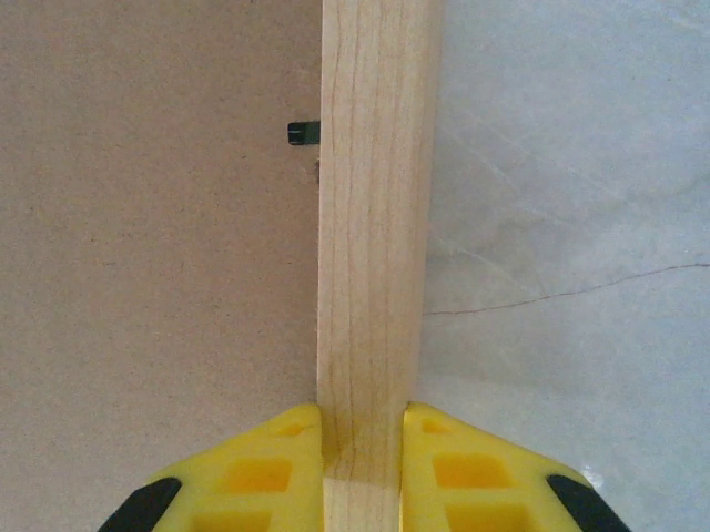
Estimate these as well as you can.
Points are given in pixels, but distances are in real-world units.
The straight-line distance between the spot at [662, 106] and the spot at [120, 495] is 184 millimetres.
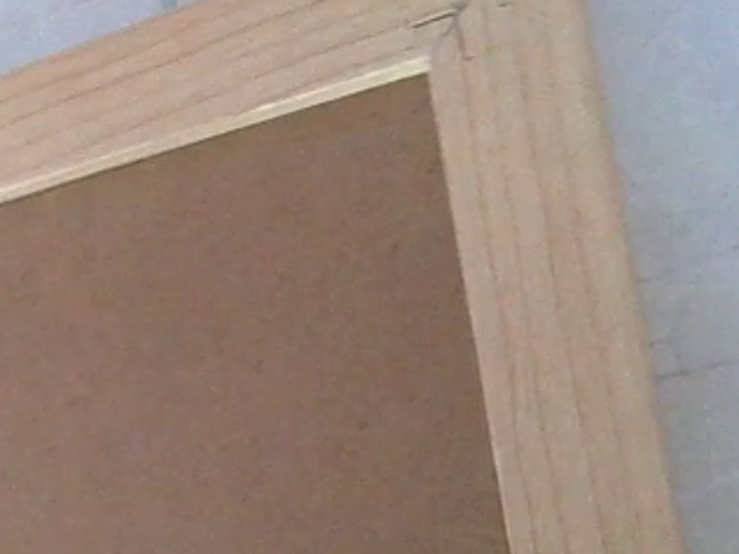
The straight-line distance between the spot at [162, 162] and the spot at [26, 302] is 32 millimetres.
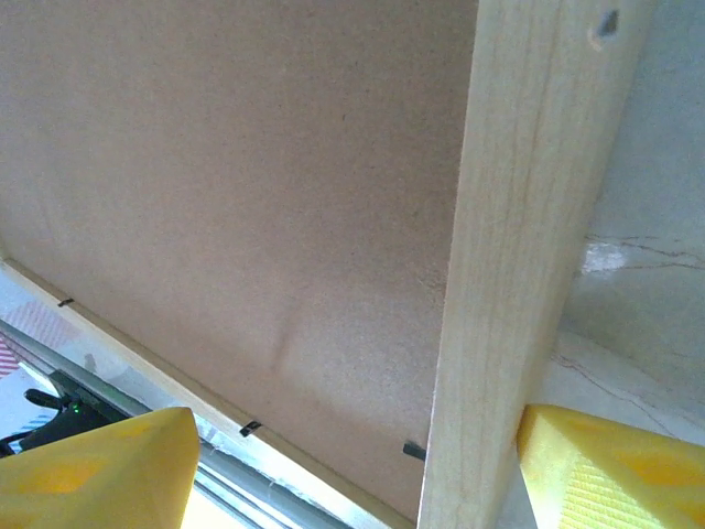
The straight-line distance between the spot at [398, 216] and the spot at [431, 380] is 51 millimetres.
